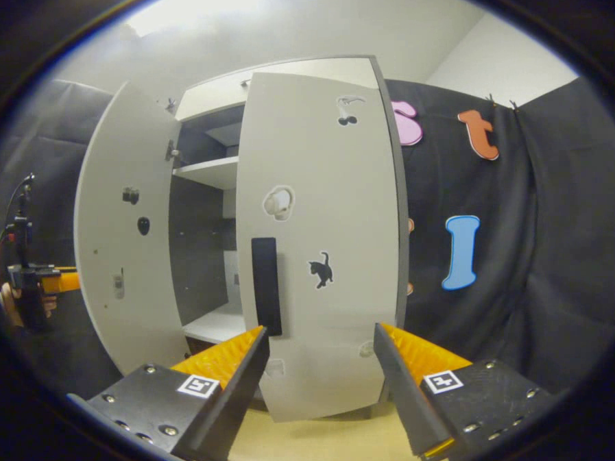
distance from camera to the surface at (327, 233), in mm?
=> Estimated at 331mm.
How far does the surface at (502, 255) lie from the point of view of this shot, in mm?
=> It's 653mm away.
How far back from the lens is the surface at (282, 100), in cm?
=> It's roughly 31.7cm from the lens.
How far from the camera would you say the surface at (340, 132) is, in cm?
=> Close to 33.1cm.
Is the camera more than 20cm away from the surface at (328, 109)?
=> yes
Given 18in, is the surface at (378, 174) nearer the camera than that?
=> yes
